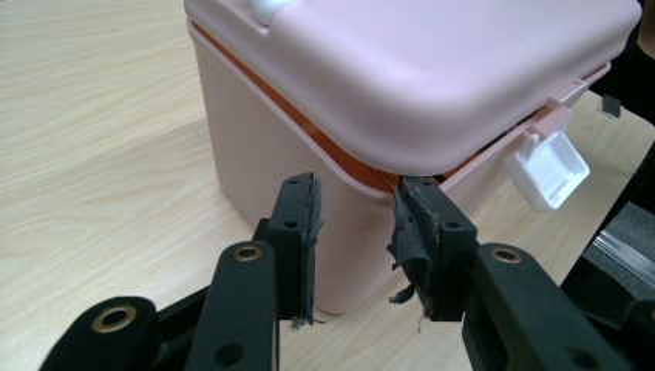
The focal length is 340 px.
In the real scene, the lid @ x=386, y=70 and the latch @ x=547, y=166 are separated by 14 centimetres, point to point.
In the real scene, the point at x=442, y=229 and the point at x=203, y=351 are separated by 5 centimetres, point to point.
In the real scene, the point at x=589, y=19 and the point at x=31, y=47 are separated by 47 centimetres, point to point.
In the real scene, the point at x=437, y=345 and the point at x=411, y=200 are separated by 16 centimetres, point to point.
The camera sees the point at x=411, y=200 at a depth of 9 centimetres.
